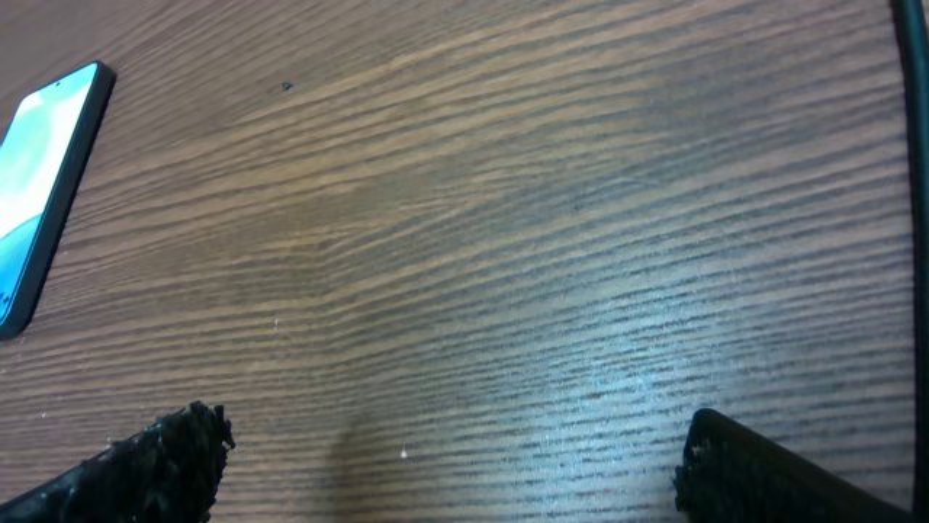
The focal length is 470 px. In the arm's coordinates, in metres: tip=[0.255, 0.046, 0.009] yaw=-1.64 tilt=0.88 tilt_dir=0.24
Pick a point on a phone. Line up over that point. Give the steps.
Phone: pixel (47, 144)
Spot straight below the gripper: (493, 436)
Gap right in the picture ~ -0.244 m
Gap up in the picture ~ 0.147 m
Picture right, in the arm's axes = (cos(yaw), sin(yaw)) = (cos(-1.64), sin(-1.64)) = (-0.069, -0.998)
Picture up, in the arm's axes = (-sin(yaw), cos(yaw)) = (0.998, -0.069)
Move = gap right * picture right + gap up * picture up = -0.244 * (-0.069, -0.998) + 0.147 * (0.998, -0.069) = (0.164, 0.233) m
Target = tip + move = (0.255, 0.046) + (0.164, 0.233) = (0.419, 0.279) m
Length of the move = sqrt(0.164**2 + 0.233**2) = 0.285 m
Lined up to begin with (within 0.02 m)? 0.285 >= 0.02, so no
